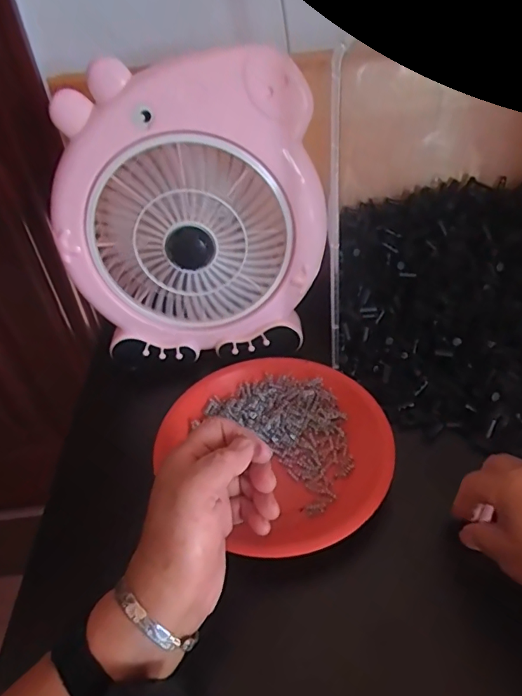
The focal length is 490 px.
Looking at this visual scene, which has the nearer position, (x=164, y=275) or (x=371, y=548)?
(x=371, y=548)

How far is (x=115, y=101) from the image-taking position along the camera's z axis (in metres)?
0.38

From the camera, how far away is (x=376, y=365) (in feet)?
1.56

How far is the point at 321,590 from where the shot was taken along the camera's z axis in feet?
1.35

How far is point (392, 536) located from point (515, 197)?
37.3cm

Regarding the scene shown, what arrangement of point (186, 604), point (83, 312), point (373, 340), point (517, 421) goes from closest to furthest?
point (186, 604) → point (517, 421) → point (373, 340) → point (83, 312)

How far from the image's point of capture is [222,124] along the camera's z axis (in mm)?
389

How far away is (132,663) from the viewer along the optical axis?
0.25 m

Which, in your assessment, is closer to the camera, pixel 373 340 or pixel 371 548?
pixel 371 548

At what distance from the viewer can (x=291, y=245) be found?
1.469 ft

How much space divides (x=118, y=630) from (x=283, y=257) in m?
0.33

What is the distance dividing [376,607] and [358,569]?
0.04 meters

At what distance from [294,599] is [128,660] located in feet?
0.63

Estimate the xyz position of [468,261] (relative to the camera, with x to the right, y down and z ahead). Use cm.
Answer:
(21.1, -8.8, 49.7)

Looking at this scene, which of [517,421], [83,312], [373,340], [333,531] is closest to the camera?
[333,531]

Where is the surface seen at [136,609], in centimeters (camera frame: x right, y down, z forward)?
(-6.5, 13.7, 25.6)

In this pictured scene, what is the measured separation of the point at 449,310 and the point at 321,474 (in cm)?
21.3

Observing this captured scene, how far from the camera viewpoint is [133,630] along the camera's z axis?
0.826 ft

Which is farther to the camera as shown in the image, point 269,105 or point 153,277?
point 153,277

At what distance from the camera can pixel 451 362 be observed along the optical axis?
0.47m

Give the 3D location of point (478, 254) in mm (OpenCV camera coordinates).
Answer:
(222, -95, 498)

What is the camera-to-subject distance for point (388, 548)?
0.42m

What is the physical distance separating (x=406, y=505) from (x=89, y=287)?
0.35 metres
